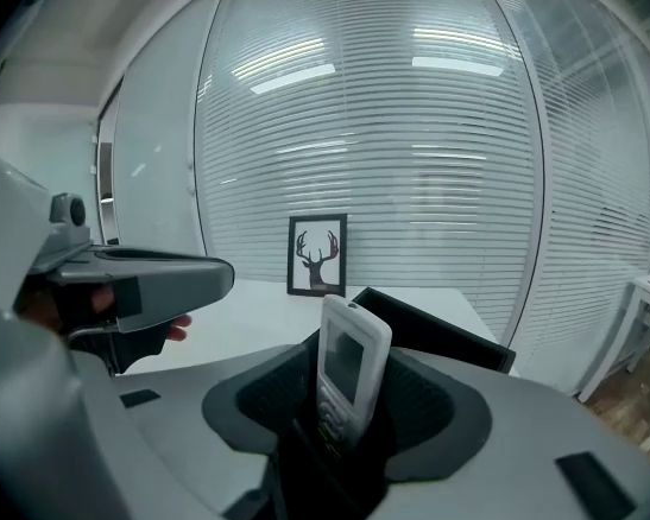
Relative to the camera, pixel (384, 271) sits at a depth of 18.2 in.
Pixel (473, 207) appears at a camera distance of 13.6 in.
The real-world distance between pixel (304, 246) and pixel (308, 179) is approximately 7.1 in.
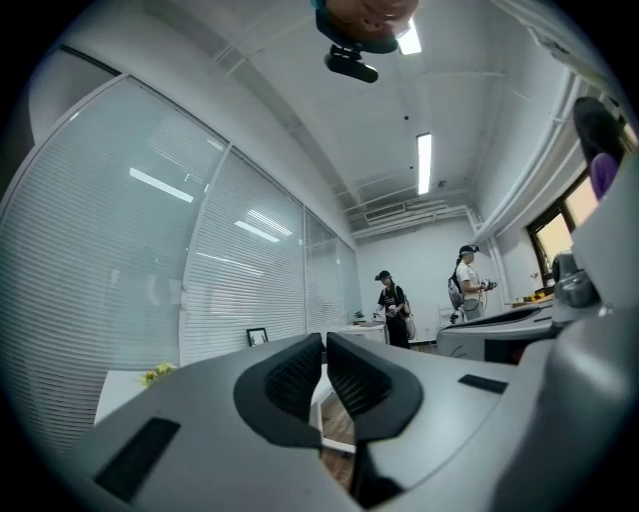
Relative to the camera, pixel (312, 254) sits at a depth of 73.4 in.
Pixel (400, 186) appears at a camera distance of 113.3 in.
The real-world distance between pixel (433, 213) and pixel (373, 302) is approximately 91.5 in.
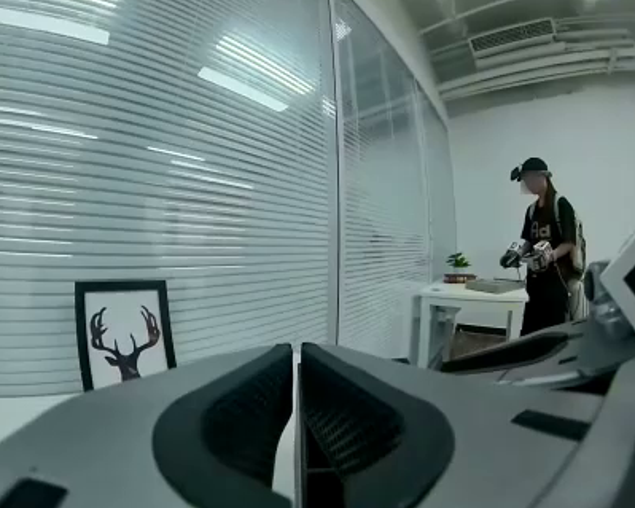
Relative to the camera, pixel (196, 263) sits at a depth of 17.9 in.
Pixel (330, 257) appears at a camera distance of 30.6 in.
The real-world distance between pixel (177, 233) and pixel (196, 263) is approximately 2.9 in.
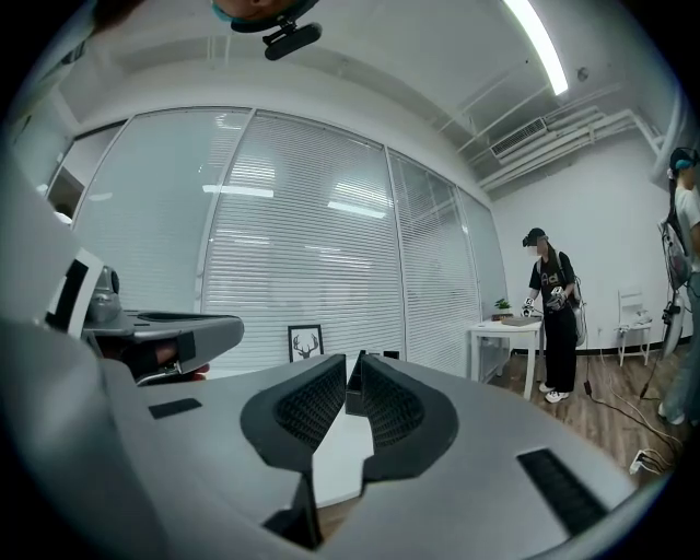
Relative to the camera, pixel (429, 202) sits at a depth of 52.2 in.
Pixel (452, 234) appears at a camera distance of 54.6 in.
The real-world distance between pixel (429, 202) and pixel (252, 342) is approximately 64.6 in.
